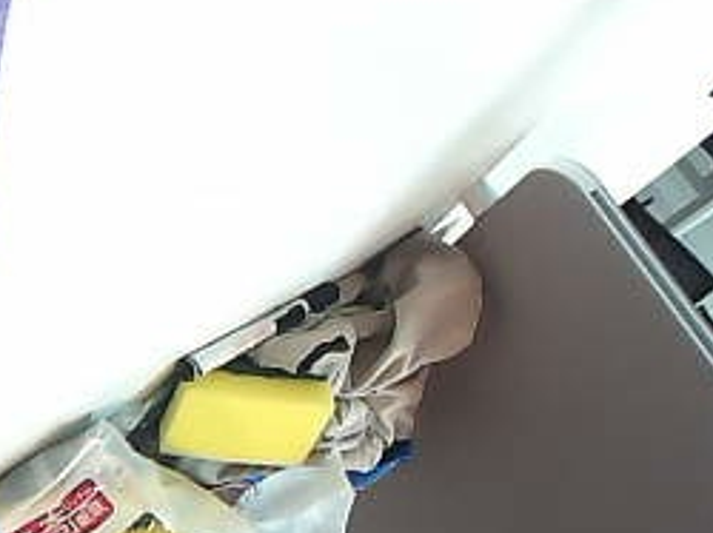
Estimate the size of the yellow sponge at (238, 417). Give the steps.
True size ≈ 10.9 cm
Endpoints: (167, 412), (327, 424)
Size in pixels = √((327 − 167)² + (424 − 412)²) = 160 px
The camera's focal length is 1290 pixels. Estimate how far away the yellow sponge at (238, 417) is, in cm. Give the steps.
Depth = focal length × true size / size in pixels = 1290 × 10.9 / 160 = 87.9 cm
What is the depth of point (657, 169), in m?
1.626
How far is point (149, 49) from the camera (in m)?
0.344
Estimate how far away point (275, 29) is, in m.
0.386
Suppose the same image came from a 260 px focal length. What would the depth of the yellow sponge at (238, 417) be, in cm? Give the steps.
Depth = focal length × true size / size in pixels = 260 × 10.9 / 160 = 17.7 cm
